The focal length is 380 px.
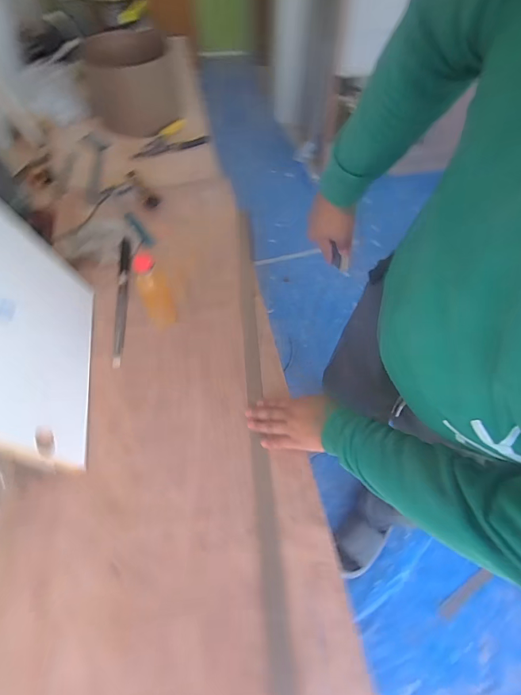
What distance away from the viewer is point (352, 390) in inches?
27.12

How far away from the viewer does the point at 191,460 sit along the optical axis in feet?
2.074

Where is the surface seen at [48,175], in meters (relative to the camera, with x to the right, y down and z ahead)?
(-0.584, -0.479, 1.051)

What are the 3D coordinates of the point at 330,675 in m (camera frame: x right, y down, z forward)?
(0.089, 0.411, 0.482)

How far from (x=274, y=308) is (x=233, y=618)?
1.204m

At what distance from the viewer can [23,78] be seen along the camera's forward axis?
1.082 m

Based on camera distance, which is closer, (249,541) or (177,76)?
(249,541)

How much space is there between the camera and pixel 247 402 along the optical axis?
2.229 ft

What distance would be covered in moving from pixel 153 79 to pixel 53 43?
1.797 feet

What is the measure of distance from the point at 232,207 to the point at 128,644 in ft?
2.889

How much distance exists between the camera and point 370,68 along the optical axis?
1929mm

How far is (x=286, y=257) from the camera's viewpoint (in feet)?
5.678

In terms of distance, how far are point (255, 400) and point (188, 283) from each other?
322mm

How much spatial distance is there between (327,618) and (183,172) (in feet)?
3.489

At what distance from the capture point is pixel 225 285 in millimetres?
840

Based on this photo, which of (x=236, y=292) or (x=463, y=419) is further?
(x=236, y=292)

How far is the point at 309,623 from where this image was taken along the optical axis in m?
0.511

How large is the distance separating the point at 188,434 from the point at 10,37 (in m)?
1.526

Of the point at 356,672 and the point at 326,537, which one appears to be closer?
the point at 356,672

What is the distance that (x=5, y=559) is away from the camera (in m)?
0.550

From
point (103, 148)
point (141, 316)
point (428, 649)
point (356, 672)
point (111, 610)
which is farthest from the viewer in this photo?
point (103, 148)

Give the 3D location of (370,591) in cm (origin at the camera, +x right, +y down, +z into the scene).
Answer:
(31.1, 68.0, 106.2)

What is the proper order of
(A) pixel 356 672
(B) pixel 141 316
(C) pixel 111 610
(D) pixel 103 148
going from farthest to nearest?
(D) pixel 103 148, (B) pixel 141 316, (C) pixel 111 610, (A) pixel 356 672
